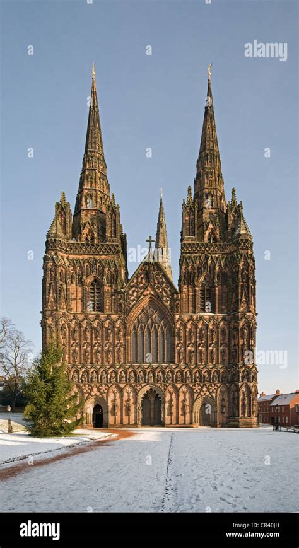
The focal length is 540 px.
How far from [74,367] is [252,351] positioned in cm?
1800

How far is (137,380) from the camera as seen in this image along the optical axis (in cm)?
5484

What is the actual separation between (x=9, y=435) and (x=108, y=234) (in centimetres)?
2628

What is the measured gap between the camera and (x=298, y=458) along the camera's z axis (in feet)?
79.5

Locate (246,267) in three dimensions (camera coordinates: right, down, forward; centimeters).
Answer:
(996, -71, 5600)

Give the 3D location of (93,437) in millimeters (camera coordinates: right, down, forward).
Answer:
(-3956, 11577, 38594)

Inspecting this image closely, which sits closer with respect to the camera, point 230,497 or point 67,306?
point 230,497

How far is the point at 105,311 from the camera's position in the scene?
56312mm

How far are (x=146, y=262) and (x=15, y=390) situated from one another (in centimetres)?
2322

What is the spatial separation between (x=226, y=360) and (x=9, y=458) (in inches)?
1380

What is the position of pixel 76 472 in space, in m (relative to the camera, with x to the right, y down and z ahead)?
(-2.55, 6.93, 19.05)

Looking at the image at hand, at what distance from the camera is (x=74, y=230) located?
200 ft

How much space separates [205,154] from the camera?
6456 centimetres

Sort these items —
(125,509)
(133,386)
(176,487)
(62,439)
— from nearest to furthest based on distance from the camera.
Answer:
(125,509)
(176,487)
(62,439)
(133,386)

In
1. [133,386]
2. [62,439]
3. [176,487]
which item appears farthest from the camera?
[133,386]

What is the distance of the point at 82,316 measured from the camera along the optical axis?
5597 centimetres

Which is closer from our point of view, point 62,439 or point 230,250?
point 62,439

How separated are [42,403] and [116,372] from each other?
18303 millimetres

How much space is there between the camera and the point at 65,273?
5625cm

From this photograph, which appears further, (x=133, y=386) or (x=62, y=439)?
(x=133, y=386)

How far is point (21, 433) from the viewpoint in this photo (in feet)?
135

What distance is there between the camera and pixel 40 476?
18000 millimetres

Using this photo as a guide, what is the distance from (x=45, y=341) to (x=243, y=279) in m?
21.0
